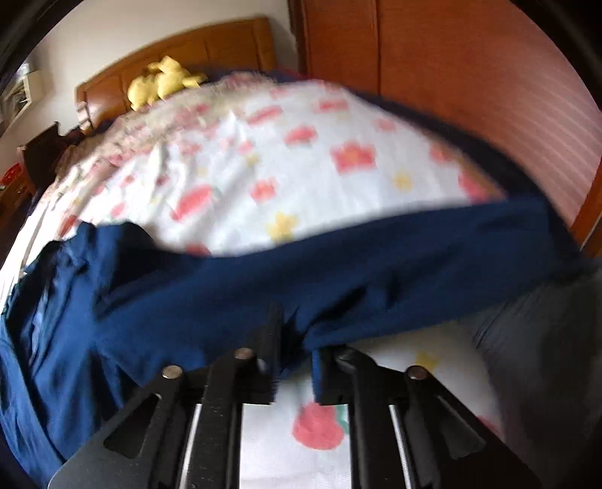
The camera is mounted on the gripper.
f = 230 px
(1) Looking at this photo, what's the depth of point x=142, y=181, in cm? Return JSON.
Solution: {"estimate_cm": 35.6}
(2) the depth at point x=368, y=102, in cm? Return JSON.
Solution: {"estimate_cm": 33.7}
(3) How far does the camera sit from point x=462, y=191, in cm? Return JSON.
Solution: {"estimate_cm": 17.6}
